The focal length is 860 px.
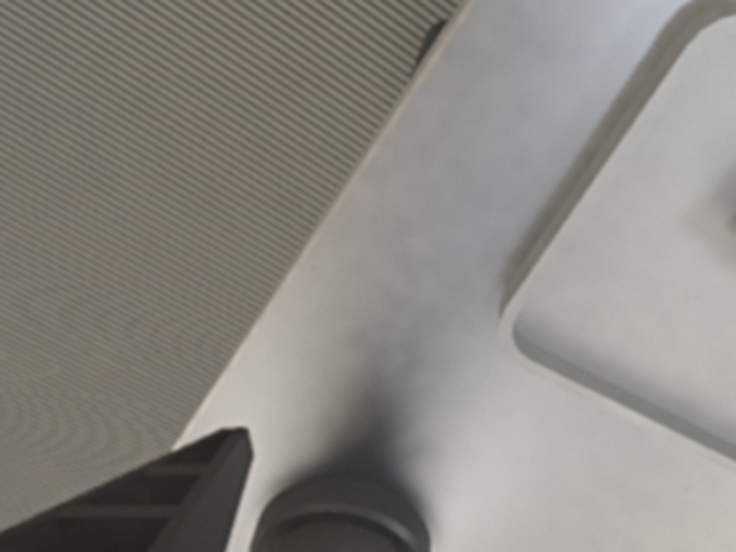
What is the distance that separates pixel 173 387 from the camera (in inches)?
63.49

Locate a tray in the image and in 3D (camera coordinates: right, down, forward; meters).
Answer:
[726, 334], at (0.151, 0.024, 0.342)

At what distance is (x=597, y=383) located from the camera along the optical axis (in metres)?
0.36

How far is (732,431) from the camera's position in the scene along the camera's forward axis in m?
0.37

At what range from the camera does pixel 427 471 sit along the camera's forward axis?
0.41 metres
